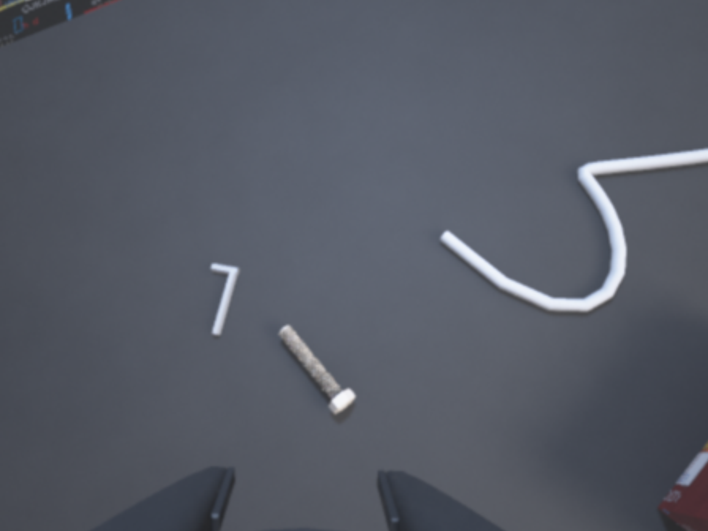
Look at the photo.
**How far is the hex key located at (226, 294) displaced sideways from the gripper fingers? Measure in millimeters. Tell me briefly.**
Estimate: 48 mm left.

**Which way, and how far, should the hand shift sideways to be centered on the surface at (493, 226)? Measure in millimeters. Tell me briefly.**
Roughly 103 mm right.

**The surface at (568, 278) or the bolt located at (316, 370) — which is the hand nearer to? Answer in a sentence.**
The bolt located at (316, 370) is the nearer one.

